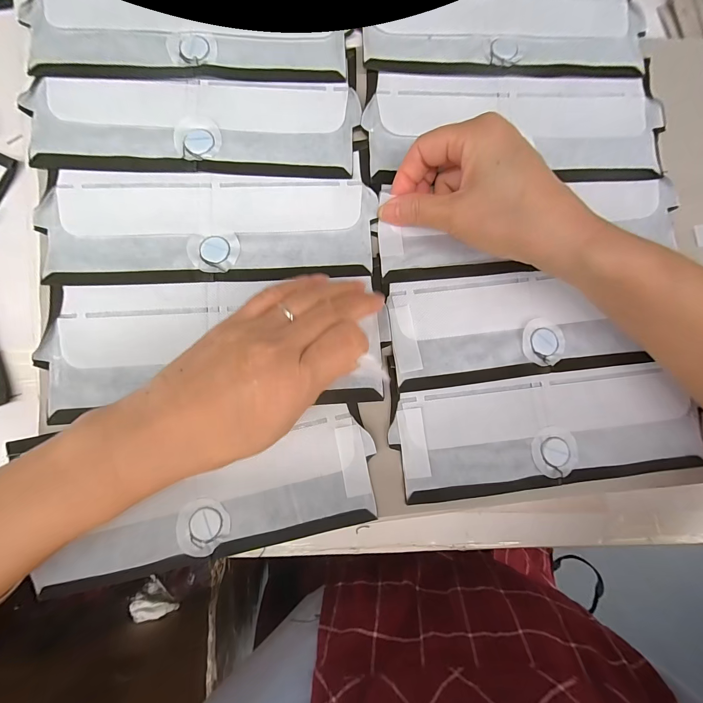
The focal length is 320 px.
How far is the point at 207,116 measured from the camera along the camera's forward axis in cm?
24.3

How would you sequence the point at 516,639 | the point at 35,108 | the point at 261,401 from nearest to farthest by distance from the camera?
the point at 261,401
the point at 516,639
the point at 35,108

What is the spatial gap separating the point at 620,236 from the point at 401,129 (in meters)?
0.17

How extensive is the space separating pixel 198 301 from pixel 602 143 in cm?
34.3

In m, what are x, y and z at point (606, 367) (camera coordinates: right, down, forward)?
(0.191, 0.012, 0.240)

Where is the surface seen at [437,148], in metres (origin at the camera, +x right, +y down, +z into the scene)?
(0.056, -0.132, 0.208)

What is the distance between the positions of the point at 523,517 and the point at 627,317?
0.570 feet

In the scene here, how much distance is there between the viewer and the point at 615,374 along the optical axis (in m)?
0.24

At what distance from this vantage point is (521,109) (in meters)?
0.26

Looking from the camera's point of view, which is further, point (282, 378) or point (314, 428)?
point (314, 428)

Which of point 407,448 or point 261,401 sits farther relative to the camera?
point 407,448

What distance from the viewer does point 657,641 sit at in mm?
348

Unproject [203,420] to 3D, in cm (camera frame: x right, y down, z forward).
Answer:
(-7.4, 3.5, 16.0)

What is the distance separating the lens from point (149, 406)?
0.16m

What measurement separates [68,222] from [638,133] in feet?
1.47

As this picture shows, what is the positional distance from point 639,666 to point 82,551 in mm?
363

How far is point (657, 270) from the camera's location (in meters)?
0.18

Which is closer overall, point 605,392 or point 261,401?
point 261,401

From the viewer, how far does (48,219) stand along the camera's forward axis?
0.23m

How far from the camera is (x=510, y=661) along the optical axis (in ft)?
0.63

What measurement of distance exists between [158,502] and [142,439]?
9.4 cm

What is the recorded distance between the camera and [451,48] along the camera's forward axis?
0.852ft

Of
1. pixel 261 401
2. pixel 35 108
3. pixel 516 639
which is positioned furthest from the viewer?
pixel 35 108
